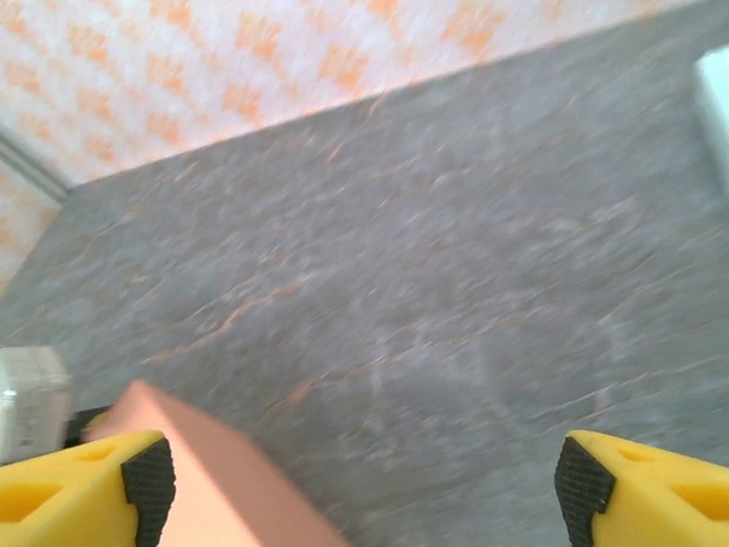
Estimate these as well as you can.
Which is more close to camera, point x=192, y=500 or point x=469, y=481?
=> Point x=192, y=500.
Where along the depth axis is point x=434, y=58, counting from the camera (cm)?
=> Approximately 47.8 centimeters.
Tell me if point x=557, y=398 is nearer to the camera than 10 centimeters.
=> No.
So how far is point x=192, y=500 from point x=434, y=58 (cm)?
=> Approximately 44.6 centimeters.
